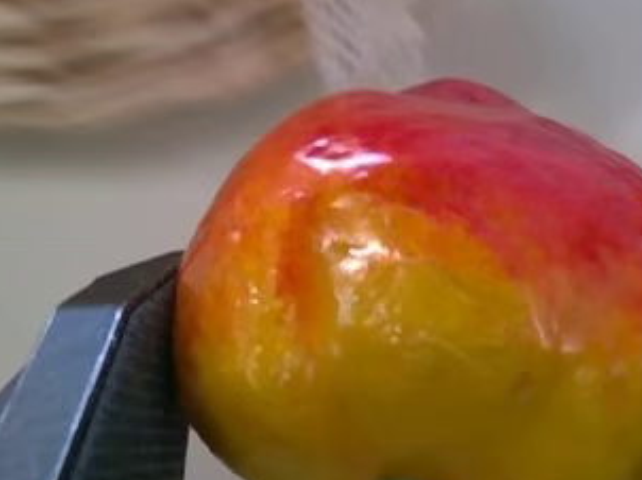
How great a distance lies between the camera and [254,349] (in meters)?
0.077

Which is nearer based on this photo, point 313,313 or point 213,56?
point 313,313

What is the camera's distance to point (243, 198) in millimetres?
84

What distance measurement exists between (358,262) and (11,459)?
0.032m

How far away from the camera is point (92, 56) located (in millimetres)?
177

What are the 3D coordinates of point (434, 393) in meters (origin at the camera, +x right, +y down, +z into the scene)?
(0.010, 0.013, 0.072)

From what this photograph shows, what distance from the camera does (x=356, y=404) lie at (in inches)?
2.90

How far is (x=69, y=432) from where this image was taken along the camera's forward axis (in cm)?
6.6

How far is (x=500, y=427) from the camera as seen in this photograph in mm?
73

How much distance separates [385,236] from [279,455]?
23 mm

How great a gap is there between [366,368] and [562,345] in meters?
0.017

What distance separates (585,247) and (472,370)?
0.62 inches

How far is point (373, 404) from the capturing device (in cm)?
7.3

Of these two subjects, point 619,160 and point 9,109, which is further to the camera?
point 9,109

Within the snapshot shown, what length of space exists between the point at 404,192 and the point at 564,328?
0.019 metres

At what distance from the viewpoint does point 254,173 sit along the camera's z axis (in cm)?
8.6

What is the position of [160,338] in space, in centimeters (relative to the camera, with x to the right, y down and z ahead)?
(-1.6, 1.0, 8.5)

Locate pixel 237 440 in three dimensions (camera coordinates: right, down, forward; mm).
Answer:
(-8, 19, 80)

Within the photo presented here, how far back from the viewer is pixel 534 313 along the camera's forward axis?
0.072 metres
